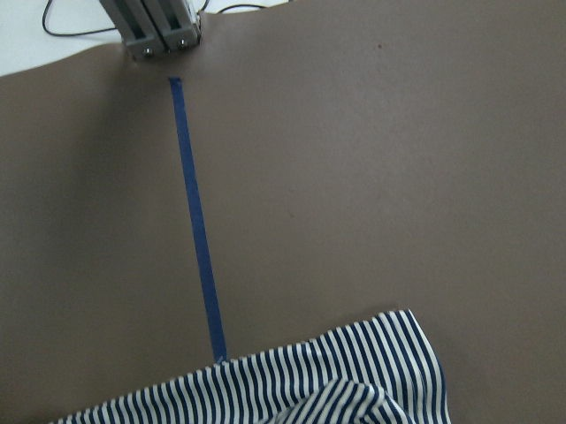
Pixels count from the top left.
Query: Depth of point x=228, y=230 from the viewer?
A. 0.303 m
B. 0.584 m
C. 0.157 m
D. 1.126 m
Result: A
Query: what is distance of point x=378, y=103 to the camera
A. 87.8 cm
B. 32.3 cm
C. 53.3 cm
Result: B
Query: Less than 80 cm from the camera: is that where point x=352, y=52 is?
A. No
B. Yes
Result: B
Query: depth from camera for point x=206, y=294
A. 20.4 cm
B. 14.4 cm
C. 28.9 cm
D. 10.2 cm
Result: C
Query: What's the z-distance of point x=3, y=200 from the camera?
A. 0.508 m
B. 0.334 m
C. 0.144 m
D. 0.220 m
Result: B
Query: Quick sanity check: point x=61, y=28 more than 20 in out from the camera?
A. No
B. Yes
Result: A
